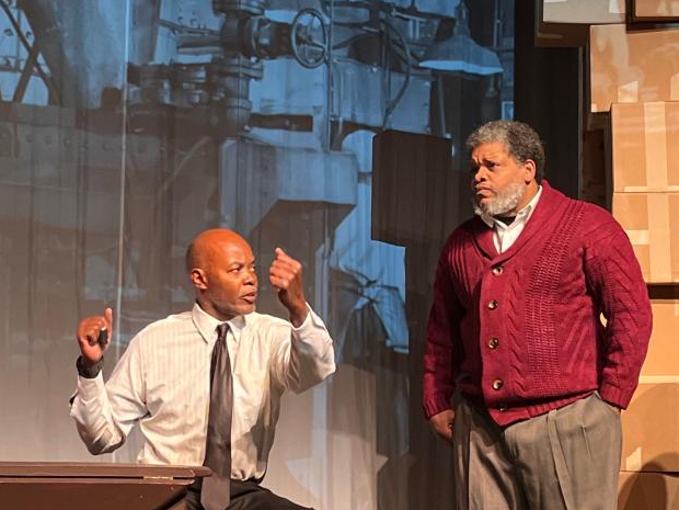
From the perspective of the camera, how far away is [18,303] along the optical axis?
5.47m

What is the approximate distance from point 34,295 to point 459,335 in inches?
82.4

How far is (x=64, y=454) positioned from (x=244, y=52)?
1670 mm

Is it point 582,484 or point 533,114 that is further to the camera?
point 533,114

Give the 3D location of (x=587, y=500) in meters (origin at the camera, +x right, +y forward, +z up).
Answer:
(0.60, 3.61, -0.60)

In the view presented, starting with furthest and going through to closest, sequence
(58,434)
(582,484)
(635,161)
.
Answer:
(58,434) → (635,161) → (582,484)

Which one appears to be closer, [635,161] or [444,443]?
[635,161]

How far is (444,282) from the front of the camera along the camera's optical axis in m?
3.97

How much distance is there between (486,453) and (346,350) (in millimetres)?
2051

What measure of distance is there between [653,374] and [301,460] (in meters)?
1.76

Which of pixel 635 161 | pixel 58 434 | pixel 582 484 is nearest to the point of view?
pixel 582 484

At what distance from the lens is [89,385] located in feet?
11.2

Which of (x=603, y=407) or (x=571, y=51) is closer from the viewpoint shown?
(x=603, y=407)

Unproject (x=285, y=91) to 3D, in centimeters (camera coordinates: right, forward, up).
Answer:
(-21, 573, 63)

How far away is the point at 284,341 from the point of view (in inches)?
144

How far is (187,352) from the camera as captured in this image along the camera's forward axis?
3.63 metres

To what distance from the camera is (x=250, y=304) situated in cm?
363

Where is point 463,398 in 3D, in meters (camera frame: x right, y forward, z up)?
(0.32, 3.82, -0.37)

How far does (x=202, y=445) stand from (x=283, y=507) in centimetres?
26

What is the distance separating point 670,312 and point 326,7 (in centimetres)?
210

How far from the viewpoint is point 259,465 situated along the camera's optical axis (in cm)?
363

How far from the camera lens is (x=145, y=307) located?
554 centimetres

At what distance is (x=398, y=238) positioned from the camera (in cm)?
582
